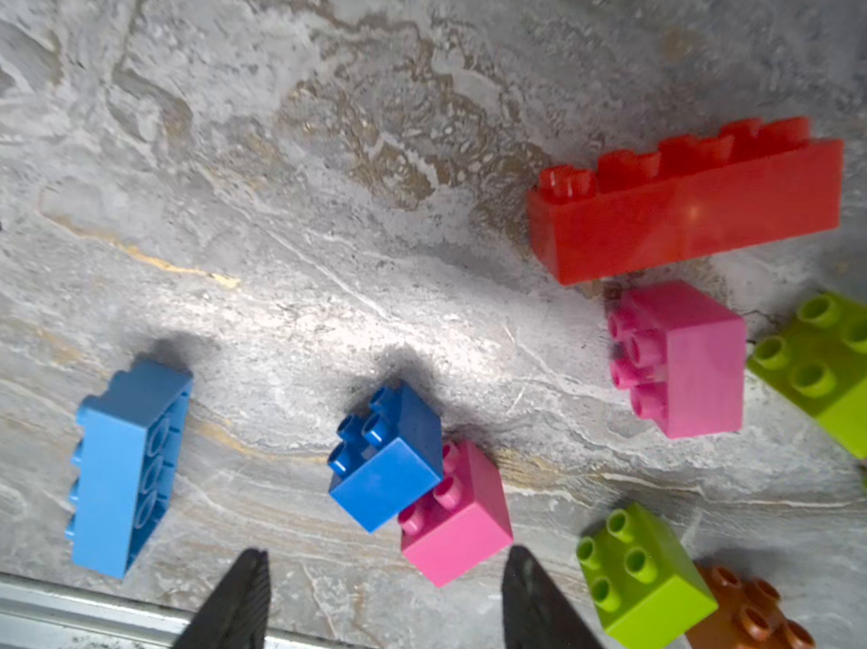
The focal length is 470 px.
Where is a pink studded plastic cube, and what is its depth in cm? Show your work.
Location: (679, 367)
Endpoints: (675, 281), (682, 436)
Size in the image = √((682 - 675)² + (436 - 281)²) = 155 px
Real size ≈ 4.3 cm
Distance = focal length · real size / size in the image = 470 · 4.3 / 155 = 13.0 cm
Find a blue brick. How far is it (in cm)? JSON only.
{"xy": [133, 419], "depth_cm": 14.4}
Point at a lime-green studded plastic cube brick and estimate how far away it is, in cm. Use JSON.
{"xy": [652, 595], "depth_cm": 14.9}
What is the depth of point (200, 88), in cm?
13.7
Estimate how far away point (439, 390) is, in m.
0.165
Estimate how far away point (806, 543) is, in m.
0.175
